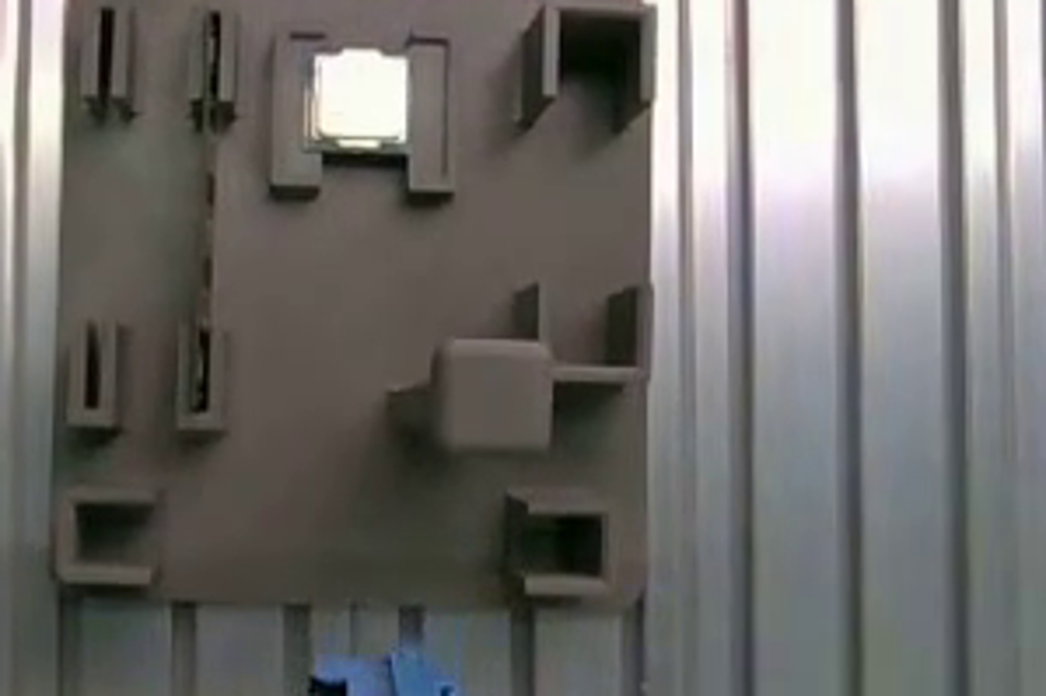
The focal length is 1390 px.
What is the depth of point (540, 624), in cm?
49.0
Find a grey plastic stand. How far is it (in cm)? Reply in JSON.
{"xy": [355, 351], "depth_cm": 48.1}
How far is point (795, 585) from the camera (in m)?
0.496
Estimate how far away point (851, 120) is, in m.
0.504
